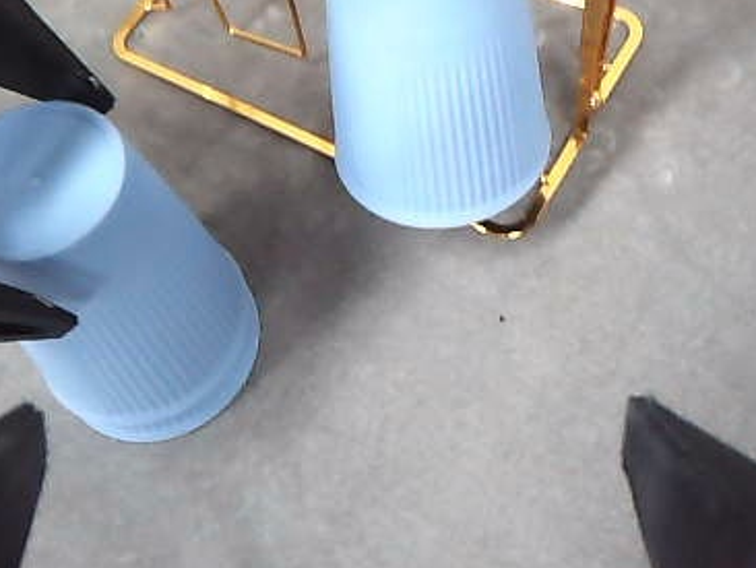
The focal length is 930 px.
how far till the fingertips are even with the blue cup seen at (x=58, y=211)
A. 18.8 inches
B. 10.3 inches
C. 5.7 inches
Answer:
C.
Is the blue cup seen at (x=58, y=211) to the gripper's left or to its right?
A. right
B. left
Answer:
B.
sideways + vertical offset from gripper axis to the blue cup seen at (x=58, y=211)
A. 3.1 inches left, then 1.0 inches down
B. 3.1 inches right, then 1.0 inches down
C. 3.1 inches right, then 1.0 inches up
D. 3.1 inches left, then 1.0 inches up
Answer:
A.
